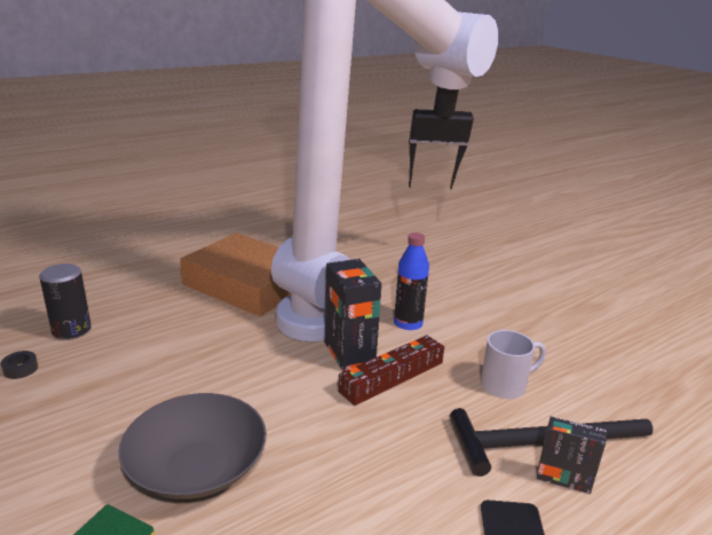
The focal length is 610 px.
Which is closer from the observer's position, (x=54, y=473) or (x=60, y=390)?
(x=54, y=473)

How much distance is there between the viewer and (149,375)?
0.994 m

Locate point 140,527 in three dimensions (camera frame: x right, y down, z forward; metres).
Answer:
(-0.246, 0.296, 0.694)

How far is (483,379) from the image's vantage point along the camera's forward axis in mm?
998

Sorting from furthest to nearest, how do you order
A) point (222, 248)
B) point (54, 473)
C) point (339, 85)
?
point (222, 248), point (339, 85), point (54, 473)

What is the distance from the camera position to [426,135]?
1209mm

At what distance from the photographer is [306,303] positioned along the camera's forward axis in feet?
3.581

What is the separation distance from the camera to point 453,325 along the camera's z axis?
1.169 m

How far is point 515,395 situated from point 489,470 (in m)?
0.184

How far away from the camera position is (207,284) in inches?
48.03

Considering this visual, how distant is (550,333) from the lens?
1.159 metres

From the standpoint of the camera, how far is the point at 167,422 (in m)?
0.860

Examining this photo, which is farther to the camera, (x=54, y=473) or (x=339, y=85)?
(x=339, y=85)

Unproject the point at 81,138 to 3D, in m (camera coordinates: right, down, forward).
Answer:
(-0.990, -0.467, 2.196)

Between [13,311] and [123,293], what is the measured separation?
0.196 meters

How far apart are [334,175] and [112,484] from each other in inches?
22.00

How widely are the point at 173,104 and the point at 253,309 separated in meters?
1.861

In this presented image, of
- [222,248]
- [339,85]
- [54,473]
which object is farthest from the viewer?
[222,248]

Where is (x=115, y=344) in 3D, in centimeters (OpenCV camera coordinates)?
(-42.3, 13.4, 106.7)

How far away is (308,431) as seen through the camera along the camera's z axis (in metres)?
0.893

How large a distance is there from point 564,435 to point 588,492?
93 mm

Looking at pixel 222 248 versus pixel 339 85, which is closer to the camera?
pixel 339 85

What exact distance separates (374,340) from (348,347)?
0.156 ft
